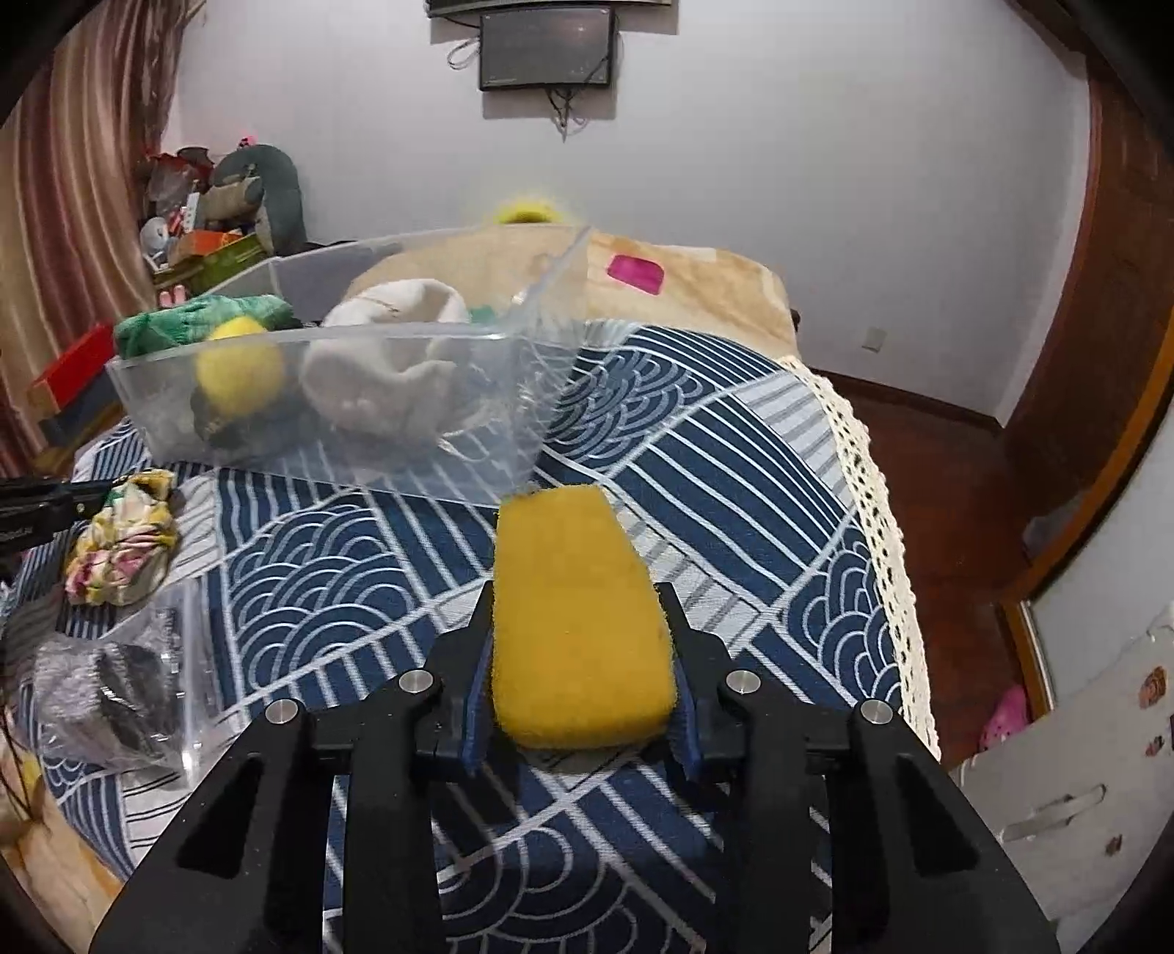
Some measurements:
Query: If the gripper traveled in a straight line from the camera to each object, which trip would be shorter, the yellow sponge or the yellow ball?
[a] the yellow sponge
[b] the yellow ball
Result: a
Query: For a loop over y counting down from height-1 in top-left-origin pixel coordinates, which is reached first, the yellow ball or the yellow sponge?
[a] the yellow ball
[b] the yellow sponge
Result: b
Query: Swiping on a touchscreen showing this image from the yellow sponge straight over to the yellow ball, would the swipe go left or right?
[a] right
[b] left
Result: b
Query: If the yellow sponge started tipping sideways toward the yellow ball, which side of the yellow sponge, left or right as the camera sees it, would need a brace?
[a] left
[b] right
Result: a
